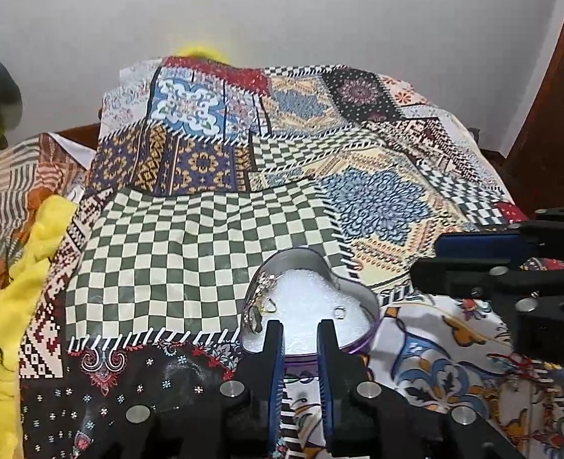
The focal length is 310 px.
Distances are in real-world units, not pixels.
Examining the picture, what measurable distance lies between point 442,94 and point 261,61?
3.364 feet

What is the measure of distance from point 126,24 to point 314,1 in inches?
30.91

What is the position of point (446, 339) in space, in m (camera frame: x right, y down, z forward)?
(0.118, 0.078, 0.190)

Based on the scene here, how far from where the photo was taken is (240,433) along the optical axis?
0.064 meters

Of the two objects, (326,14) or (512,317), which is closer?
(512,317)

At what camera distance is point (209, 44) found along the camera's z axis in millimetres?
1117

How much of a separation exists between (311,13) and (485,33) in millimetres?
1005

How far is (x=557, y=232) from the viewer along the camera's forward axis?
4.30 inches

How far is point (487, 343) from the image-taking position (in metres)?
0.186

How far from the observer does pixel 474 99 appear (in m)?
1.498

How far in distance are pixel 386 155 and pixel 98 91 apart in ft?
4.311

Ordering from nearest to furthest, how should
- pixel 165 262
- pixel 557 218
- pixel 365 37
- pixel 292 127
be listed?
pixel 557 218 → pixel 165 262 → pixel 292 127 → pixel 365 37

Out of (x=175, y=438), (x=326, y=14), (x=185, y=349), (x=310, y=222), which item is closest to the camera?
(x=175, y=438)

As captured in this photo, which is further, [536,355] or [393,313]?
[393,313]

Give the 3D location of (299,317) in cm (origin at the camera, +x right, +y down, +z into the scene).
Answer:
(1.2, 6.4, 21.8)

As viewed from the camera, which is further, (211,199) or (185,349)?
(211,199)

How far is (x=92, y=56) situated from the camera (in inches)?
39.01

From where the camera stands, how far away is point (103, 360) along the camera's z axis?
0.198 meters

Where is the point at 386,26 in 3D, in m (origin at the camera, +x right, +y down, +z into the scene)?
(0.468, -0.965, 1.162)

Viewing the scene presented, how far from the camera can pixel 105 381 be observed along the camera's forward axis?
0.188 m

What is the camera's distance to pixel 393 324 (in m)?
0.217

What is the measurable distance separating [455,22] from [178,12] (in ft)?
4.346

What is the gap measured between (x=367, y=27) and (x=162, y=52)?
90.9 centimetres
